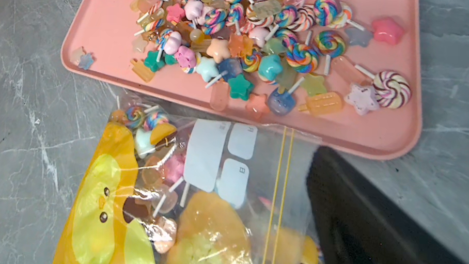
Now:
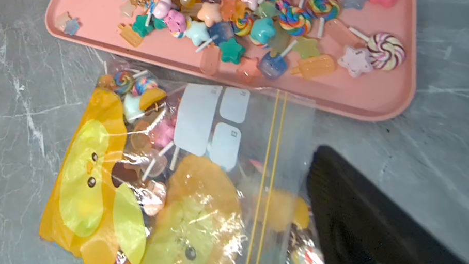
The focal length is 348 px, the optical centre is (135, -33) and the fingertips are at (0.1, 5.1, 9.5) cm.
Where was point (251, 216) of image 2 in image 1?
[259, 255]
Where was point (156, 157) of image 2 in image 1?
[166, 193]
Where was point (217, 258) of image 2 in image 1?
out of view
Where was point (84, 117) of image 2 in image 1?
[97, 151]
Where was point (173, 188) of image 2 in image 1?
[183, 225]
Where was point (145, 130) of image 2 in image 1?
[156, 165]
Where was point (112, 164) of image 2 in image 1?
[124, 198]
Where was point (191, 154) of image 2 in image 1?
[200, 190]
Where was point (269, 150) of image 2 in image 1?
[277, 188]
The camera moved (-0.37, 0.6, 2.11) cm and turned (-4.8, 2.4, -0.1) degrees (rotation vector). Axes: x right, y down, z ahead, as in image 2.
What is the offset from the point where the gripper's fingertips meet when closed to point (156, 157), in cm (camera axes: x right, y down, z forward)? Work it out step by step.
In image 1: (166, 193)
Lens distortion: small
Corrected for the turn = (166, 193) rotated by (4.8, -2.4, 0.1) degrees = (150, 153)
Disparity in x = 150 - 156 = -6 px, too small to triangulate
Depth by eye ≈ 28.9 cm
Right of the camera ≈ 1.7 cm
Down from the camera ≈ 14.7 cm
From the fingertips = (right, down, depth) - fingertips = (1.7, 14.7, 28.9) - (0.1, 5.1, 9.5) = (1.6, 9.6, 19.4) cm
If I closed now, would that point be between the fingertips? no
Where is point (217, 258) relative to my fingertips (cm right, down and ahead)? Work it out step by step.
In image 1: out of view, so can't triangulate
Depth by eye ≈ 23.7 cm
Right of the camera ≈ 5.6 cm
Down from the camera ≈ 18.5 cm
From the fingertips = (right, down, depth) - fingertips = (5.6, 18.5, 23.7) - (0.1, 5.1, 9.5) = (5.5, 13.4, 14.2) cm
If I closed now, would that point be between the fingertips? no
